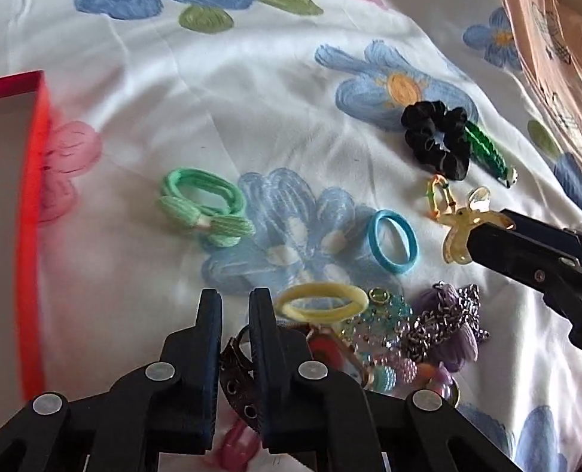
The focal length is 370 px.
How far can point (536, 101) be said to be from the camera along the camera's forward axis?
1.634 feet

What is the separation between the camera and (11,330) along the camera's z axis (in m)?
0.121

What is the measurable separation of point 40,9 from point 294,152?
0.254m

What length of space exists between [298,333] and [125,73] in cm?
19.9

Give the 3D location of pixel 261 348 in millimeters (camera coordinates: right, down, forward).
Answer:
(-7, 29, 93)

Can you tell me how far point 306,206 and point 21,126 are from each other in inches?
6.93

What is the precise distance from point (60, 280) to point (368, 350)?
0.488 feet

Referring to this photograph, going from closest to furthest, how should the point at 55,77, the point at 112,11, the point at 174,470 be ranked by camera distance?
1. the point at 174,470
2. the point at 55,77
3. the point at 112,11

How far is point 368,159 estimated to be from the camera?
0.233 m

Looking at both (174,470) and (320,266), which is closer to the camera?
(174,470)

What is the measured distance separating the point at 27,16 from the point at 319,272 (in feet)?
1.002

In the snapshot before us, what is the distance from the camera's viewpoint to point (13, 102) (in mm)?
166

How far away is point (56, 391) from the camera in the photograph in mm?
118

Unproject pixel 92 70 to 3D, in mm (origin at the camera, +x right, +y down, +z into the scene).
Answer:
(-128, -109, 199)

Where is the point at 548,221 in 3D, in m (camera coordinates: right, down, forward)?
(0.257, -0.008, 0.301)

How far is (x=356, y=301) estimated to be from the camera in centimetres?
17.0

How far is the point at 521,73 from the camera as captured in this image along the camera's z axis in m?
0.507

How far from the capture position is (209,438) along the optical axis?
0.228 ft

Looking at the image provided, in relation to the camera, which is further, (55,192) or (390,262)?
(390,262)

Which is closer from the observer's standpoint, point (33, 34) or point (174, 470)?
point (174, 470)

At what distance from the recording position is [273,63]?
0.885 feet

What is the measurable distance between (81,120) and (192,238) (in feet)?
0.336

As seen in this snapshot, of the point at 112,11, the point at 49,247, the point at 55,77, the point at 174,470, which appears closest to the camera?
the point at 174,470
